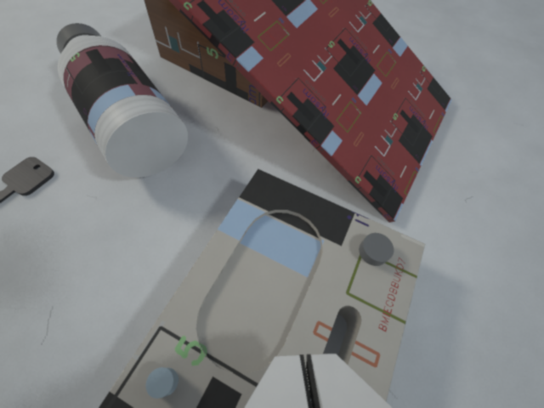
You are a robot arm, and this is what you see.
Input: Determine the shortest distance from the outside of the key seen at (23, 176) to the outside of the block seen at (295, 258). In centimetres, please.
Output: 11cm
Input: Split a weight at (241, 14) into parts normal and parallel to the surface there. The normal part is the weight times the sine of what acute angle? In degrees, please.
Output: 63 deg
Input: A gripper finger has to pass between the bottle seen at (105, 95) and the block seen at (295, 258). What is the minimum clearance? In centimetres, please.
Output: 5cm
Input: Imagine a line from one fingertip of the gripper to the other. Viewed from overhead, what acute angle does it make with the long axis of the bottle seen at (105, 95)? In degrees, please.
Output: 56 deg
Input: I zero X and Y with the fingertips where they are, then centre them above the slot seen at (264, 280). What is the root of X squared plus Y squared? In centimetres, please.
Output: 4cm
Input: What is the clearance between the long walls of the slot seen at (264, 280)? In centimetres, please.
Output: 4cm
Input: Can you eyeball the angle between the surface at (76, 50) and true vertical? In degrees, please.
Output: 73 deg
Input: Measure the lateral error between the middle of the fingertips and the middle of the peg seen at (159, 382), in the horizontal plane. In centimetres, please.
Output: 5cm
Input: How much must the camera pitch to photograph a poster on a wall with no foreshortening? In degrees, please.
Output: 60 deg
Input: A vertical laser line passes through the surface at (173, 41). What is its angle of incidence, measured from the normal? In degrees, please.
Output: 90 deg
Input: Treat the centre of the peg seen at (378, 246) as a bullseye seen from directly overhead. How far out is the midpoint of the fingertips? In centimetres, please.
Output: 6cm
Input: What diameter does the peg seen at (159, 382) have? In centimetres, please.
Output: 1cm
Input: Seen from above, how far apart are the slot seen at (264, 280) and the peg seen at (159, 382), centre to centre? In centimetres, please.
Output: 5cm
